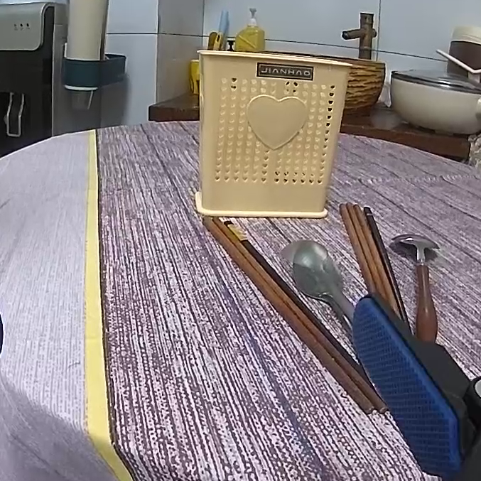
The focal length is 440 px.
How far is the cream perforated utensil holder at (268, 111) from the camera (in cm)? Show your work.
Real size ≈ 13.2 cm
Edge pixels: (199, 132), (336, 137)
Size in the image = √((336 - 199)² + (137 - 132)²) = 137 px
Distance = focal length × real size / size in the image = 440 × 13.2 / 137 = 42.4 cm
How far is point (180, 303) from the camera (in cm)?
27.9
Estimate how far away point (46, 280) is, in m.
0.295
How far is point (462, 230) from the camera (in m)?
0.394
